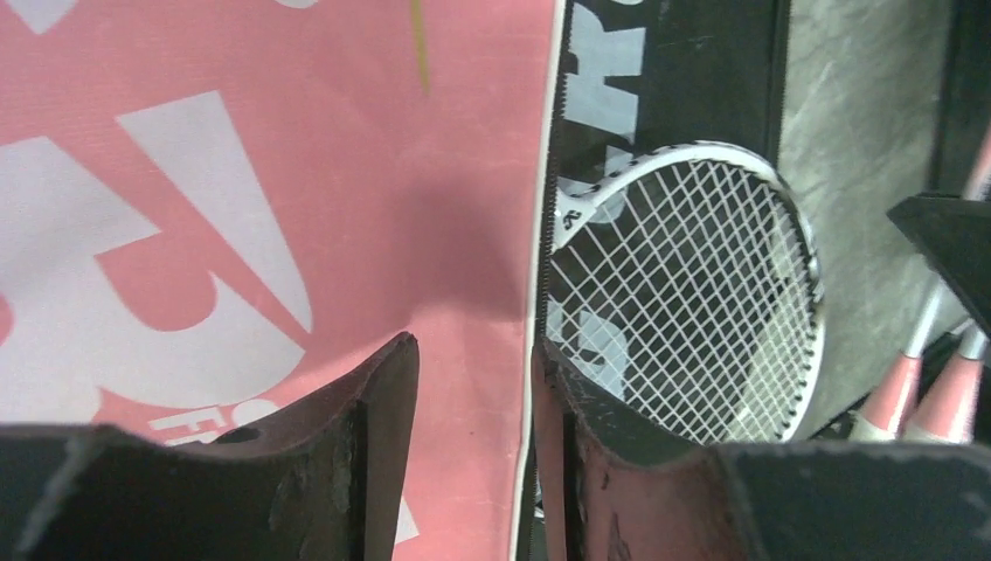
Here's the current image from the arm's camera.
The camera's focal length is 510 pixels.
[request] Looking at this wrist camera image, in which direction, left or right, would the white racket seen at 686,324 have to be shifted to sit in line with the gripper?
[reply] Left
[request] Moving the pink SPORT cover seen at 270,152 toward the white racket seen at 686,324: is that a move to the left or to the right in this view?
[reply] Right
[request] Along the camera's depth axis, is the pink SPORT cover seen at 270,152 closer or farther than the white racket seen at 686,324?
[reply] Closer
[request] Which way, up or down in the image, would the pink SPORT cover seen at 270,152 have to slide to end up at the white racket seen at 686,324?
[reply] Down
